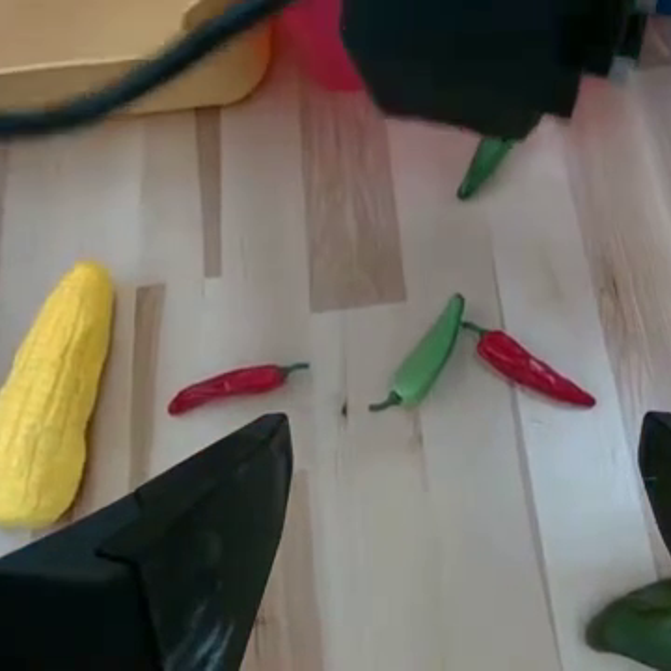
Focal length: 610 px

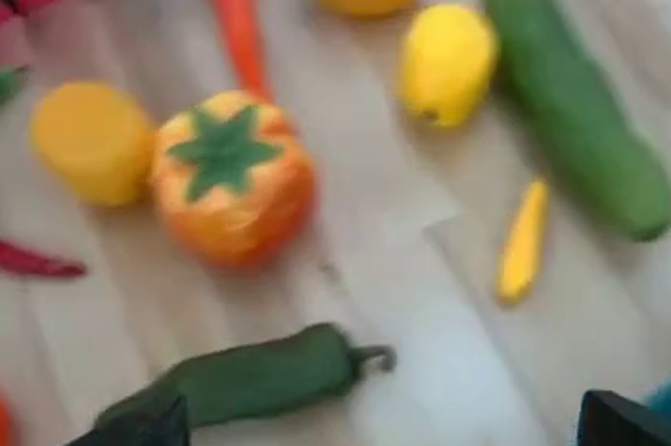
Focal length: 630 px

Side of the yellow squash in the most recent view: right.
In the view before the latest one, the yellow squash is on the left.
